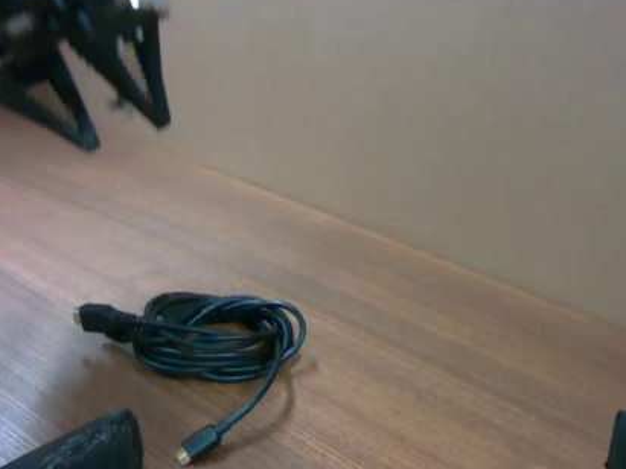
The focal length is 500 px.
axial distance tip to the small plug located at x=105, y=322	22.7 cm.
required lateral move for the small plug located at x=105, y=322	Left.
